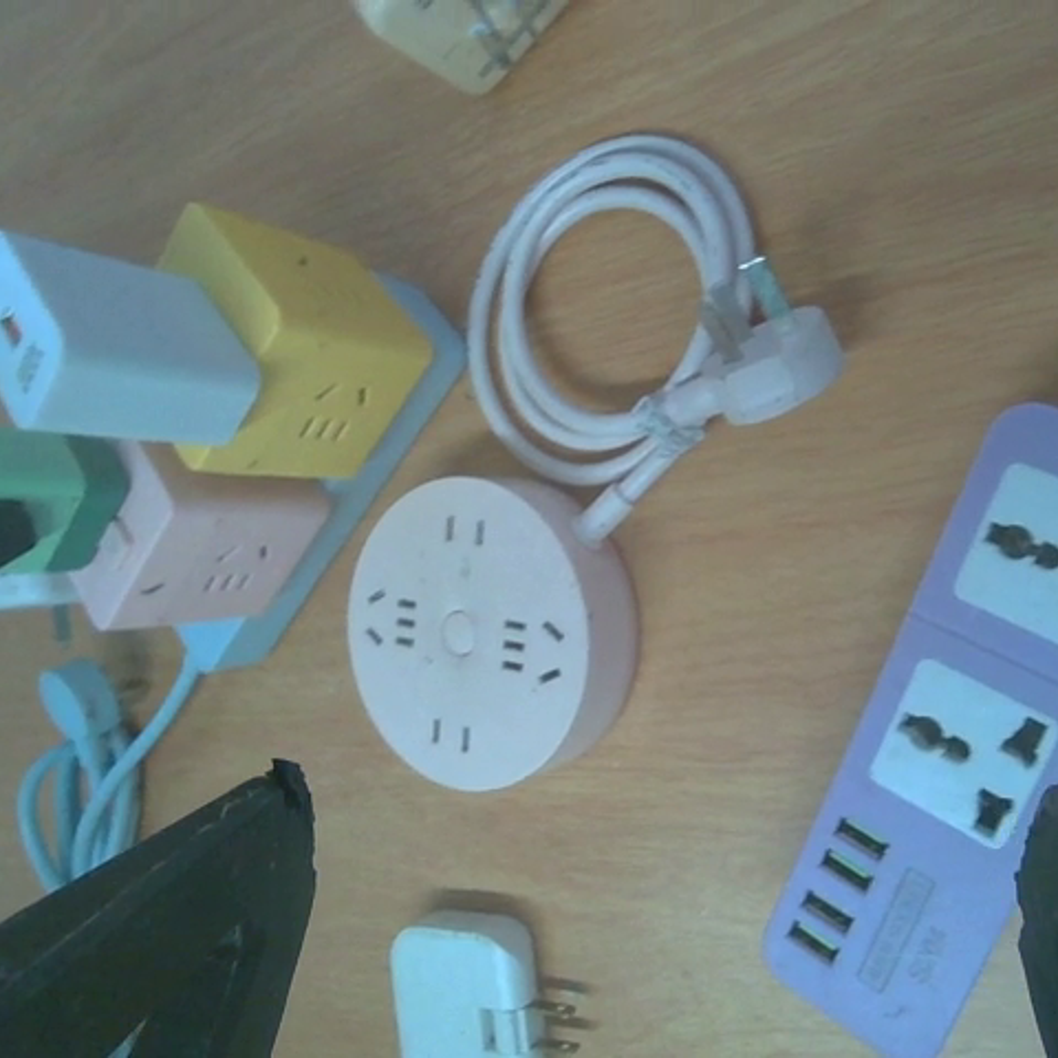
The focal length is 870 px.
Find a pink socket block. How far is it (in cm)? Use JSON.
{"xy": [197, 545], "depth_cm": 27.2}
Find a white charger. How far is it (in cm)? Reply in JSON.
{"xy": [492, 607], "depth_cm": 26.9}
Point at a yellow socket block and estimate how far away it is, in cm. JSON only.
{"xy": [340, 353], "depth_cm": 25.2}
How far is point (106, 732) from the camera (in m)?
0.398
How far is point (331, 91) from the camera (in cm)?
34.4
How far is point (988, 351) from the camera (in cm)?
22.5
